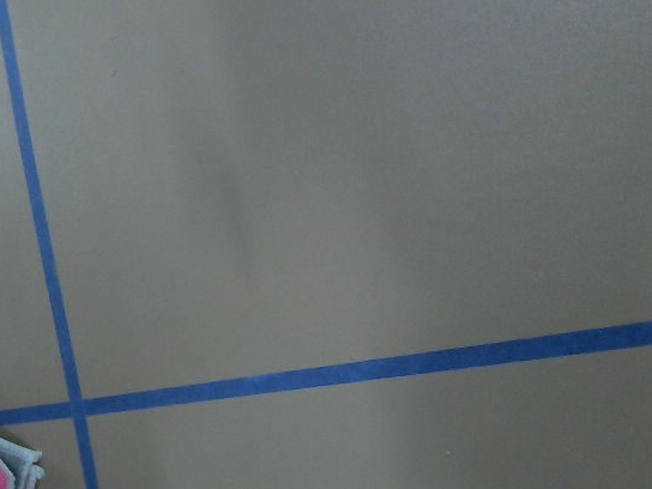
The spot at 14,30 is at a depth of 34.6cm.
Along the camera's viewing axis, the spot at 68,422 is 34.4cm out.
The nearer to the camera, of the spot at 430,108 and the spot at 140,248, is the spot at 430,108.
The image puts the spot at 228,29 at a depth of 29.5cm.
The depth of the spot at 169,48 is 30.8cm.
The spot at 205,34 lies at roughly 30.0cm from the camera.
